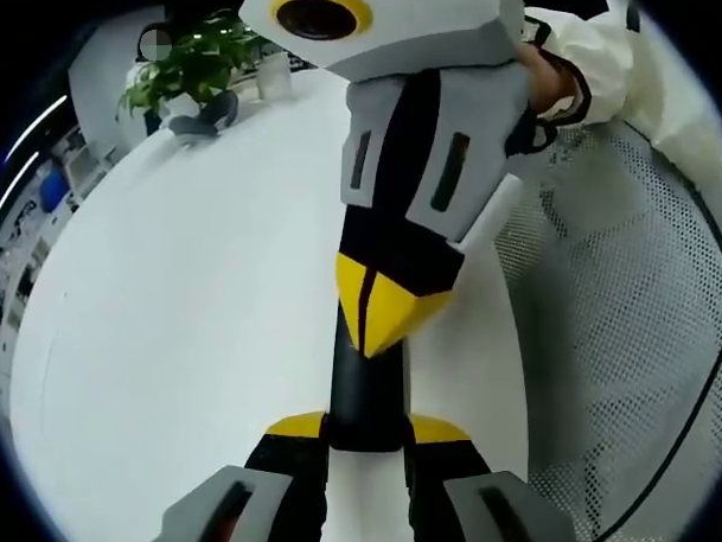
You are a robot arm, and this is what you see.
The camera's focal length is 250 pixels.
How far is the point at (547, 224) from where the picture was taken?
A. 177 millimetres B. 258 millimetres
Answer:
A
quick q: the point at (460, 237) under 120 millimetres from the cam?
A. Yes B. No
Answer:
A
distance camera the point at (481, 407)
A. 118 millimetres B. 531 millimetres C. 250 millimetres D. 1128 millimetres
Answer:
A
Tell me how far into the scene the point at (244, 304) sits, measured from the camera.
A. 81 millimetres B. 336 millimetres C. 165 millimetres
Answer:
C
